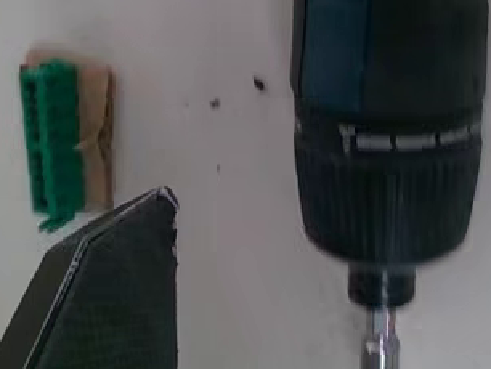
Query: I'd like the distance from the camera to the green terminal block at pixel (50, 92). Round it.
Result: 19 centimeters
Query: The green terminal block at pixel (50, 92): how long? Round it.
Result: 5 centimeters
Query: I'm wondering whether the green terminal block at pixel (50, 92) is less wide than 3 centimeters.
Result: Yep
